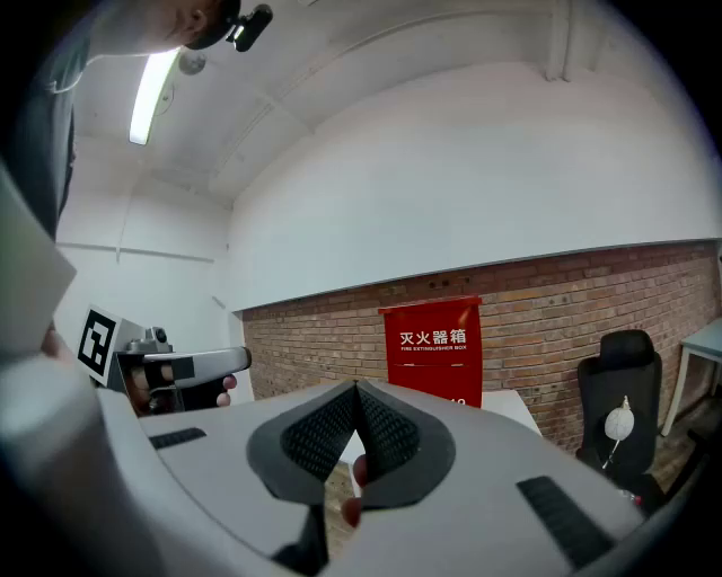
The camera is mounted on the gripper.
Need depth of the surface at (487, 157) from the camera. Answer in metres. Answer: 0.680 m
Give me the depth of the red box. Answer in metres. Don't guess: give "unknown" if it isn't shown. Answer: 0.539 m
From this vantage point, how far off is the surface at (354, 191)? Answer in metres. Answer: 1.079 m
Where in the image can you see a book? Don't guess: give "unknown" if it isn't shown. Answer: unknown
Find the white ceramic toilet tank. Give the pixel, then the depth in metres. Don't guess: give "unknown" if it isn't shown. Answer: unknown
